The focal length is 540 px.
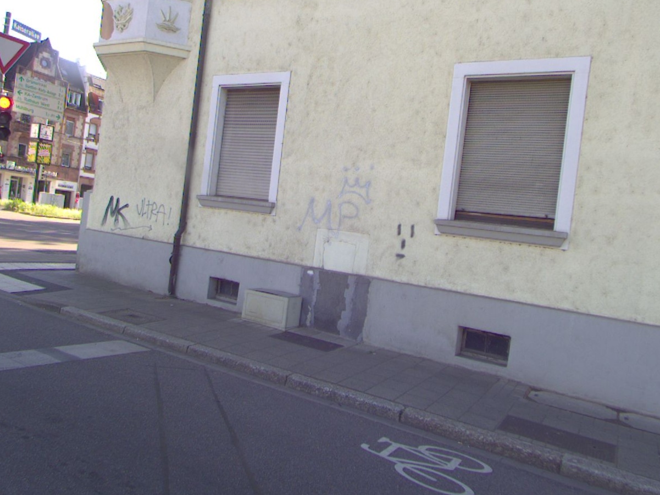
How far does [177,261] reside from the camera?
877 centimetres

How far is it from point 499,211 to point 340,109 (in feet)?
8.38

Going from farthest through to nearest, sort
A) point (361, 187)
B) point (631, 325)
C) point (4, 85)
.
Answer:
point (4, 85) > point (361, 187) > point (631, 325)

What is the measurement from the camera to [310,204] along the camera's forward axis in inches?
308

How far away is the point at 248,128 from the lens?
8.62 metres

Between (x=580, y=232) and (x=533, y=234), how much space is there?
1.57 feet

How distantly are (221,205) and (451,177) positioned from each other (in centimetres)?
367

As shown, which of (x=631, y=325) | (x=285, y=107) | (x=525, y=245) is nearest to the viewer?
(x=631, y=325)

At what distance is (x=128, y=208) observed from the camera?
9629mm

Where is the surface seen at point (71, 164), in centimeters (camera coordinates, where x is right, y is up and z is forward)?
(-3115, 963, 6383)

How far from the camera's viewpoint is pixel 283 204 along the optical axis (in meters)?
8.03

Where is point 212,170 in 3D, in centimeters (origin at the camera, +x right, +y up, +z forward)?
(-193, 122, 878)

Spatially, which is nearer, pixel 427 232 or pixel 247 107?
pixel 427 232

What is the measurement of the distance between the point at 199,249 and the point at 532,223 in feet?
16.6

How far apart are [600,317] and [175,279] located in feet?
20.3

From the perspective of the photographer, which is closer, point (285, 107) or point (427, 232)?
point (427, 232)

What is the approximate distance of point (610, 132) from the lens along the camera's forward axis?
6.03 meters

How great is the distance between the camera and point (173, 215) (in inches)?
360

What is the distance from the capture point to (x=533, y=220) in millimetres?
6558

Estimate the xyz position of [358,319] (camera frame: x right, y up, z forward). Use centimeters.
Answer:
(37, -92, 731)

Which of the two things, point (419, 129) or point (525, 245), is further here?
point (419, 129)

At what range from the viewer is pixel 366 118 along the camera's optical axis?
7.41 m

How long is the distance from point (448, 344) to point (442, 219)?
1.49 metres
